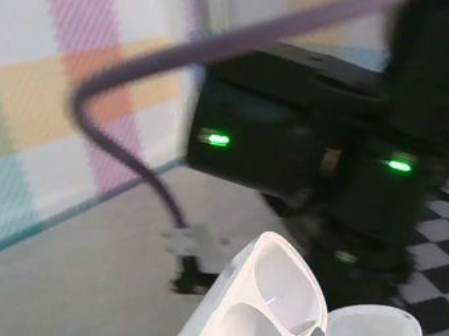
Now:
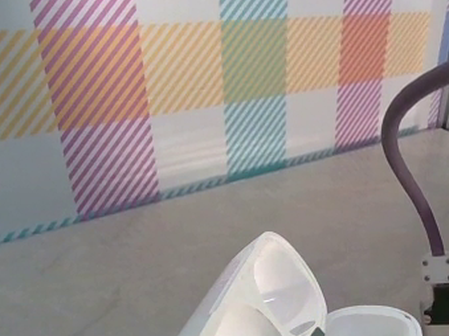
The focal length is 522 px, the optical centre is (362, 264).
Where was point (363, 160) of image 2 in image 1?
[131, 202]
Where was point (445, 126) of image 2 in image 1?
hidden
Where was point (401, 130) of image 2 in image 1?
[175, 159]
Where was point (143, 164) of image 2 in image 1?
out of view
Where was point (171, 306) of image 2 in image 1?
out of view
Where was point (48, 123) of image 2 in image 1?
out of view
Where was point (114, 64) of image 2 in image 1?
out of view
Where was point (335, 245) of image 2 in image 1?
[105, 304]
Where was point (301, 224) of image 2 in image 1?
[63, 290]
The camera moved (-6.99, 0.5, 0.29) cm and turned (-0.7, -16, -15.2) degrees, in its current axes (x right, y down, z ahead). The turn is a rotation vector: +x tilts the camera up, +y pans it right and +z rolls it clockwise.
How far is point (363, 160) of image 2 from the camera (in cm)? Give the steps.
Match in image 1: (131, 202)
Lens distortion: small
Corrected for the turn = (131, 202) rotated by (0.7, 16, 15.2) degrees = (311, 164)
Disparity in x = 311 - 363 = -52 px
Pixels from centre = 311 - 362 = -51 px
Depth = (focal length * move right - pixels from centre * move ahead) / disparity = (522 * (-6.99) - (-51) * 0.29) / (-52) = (-3648.78 - (-14.79)) / (-52) = -3633.99 / (-52) = 69.9 cm
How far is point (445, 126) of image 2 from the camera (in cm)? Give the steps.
Match in image 1: hidden, so can't triangulate
Depth ~ 89.2 cm
